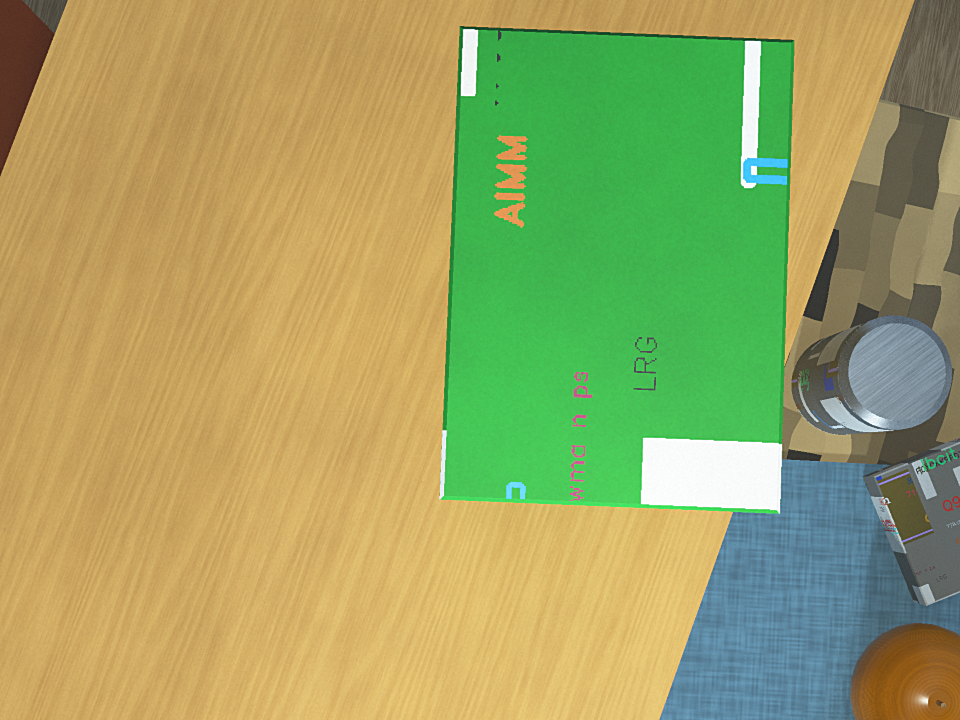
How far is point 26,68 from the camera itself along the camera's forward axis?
4.483 feet

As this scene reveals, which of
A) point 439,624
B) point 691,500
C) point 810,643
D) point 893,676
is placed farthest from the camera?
point 810,643

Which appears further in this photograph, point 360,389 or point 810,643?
point 810,643

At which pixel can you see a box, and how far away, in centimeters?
[618,270], 34.8 centimeters

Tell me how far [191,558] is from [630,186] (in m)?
0.213

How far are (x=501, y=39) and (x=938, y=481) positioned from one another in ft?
2.108

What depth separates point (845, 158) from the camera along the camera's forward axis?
516 mm

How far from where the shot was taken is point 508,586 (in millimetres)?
508

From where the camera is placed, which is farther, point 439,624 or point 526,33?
point 439,624

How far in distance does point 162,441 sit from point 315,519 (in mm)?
48

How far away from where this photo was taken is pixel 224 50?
51.7 centimetres

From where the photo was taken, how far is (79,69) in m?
0.517

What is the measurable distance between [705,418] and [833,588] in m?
0.641

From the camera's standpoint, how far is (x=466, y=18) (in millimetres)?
518

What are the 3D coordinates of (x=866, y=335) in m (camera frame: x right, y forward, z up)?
(0.178, 0.837, 0.011)

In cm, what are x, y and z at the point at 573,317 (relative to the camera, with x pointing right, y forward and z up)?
(1.8, 34.7, 0.8)

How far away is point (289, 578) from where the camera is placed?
0.508m

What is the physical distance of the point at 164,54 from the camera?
1.697ft
